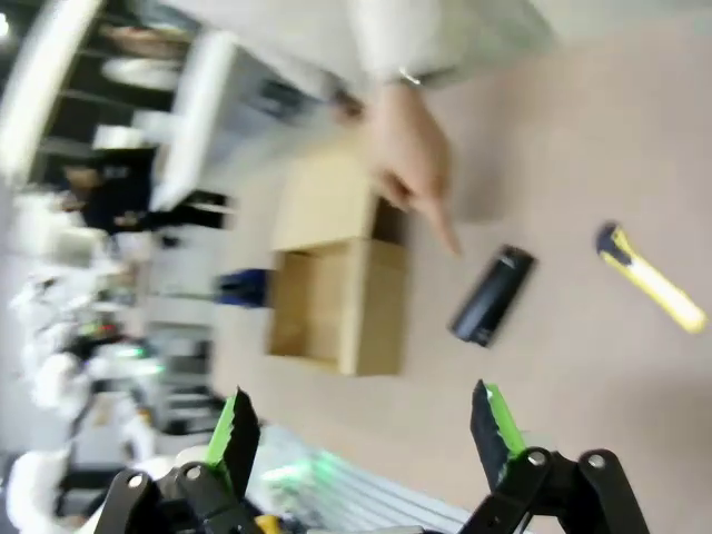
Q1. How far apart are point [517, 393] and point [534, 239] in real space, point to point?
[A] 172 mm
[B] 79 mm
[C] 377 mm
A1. A

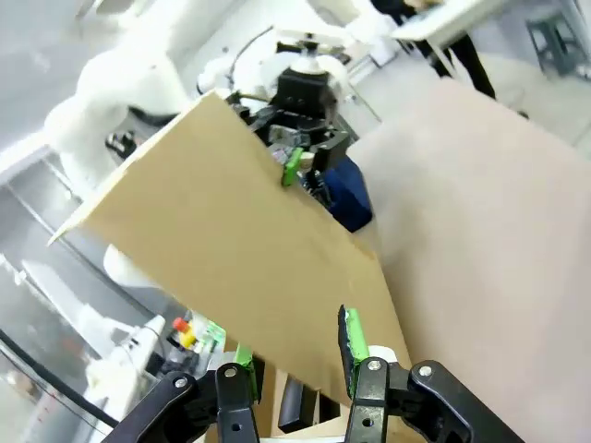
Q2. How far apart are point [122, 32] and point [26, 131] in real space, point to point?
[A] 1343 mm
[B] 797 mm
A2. A

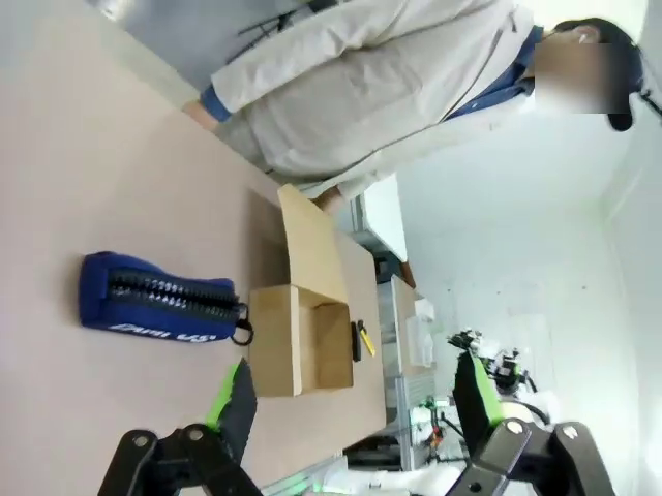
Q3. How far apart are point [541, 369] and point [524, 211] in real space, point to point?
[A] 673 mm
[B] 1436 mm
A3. B

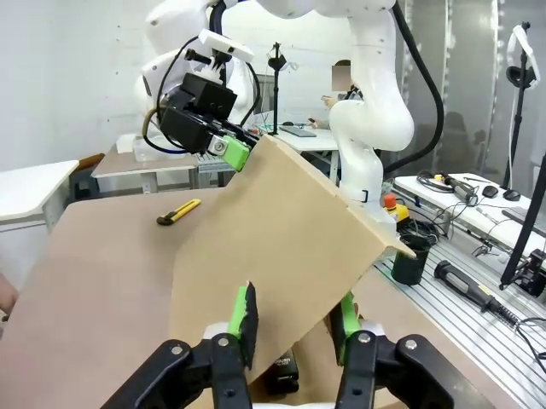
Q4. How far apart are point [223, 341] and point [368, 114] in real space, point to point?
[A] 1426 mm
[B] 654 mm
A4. B

